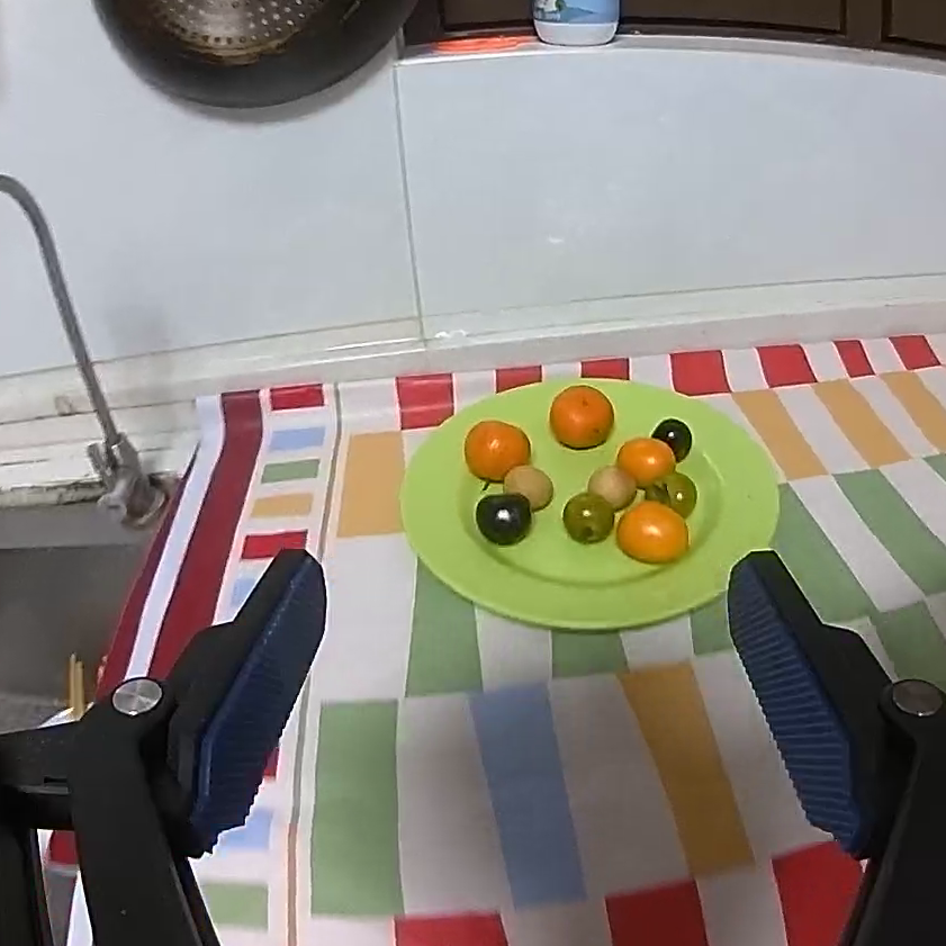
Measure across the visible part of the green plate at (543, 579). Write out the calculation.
Real size ≈ 21.5 cm
Opposite edges: (401, 505), (777, 505)
Size in the image = 777 - 401 = 376 px
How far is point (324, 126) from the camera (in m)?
0.416
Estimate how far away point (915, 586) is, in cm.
32.6
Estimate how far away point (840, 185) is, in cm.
49.0
